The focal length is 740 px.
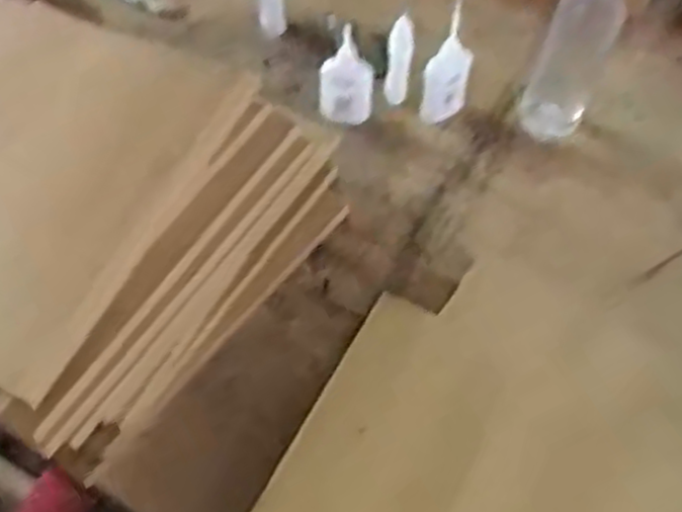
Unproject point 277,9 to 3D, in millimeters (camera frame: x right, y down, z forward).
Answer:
(-65, -254, 753)

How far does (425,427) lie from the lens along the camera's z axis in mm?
492

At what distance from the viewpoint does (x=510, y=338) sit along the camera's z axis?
1.803 feet

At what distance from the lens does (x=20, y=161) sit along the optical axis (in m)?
0.639

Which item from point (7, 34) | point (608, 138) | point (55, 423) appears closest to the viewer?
point (55, 423)

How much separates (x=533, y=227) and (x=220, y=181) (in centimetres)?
26.1

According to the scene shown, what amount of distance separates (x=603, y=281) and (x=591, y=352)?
0.229ft

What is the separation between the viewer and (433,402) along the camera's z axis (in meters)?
0.505

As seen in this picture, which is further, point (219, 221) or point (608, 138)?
point (608, 138)

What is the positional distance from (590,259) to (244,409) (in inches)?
11.75

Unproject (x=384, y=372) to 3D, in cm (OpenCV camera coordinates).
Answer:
(2.9, 8.1, 51.4)

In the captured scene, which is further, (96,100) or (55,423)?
(96,100)

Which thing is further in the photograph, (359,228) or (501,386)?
(359,228)

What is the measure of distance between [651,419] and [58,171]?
521 millimetres

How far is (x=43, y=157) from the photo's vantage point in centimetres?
64.5

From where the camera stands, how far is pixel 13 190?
2.122 feet

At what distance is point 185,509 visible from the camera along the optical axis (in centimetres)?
49.3

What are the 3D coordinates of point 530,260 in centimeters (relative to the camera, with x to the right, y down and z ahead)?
(15.1, 0.4, 60.2)

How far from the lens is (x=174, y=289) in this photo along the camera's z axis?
50.2cm

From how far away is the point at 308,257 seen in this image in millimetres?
608

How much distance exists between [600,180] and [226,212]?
0.331 m

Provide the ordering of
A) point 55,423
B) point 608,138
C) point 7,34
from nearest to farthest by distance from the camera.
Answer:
point 55,423 < point 7,34 < point 608,138

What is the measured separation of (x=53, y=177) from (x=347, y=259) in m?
0.281
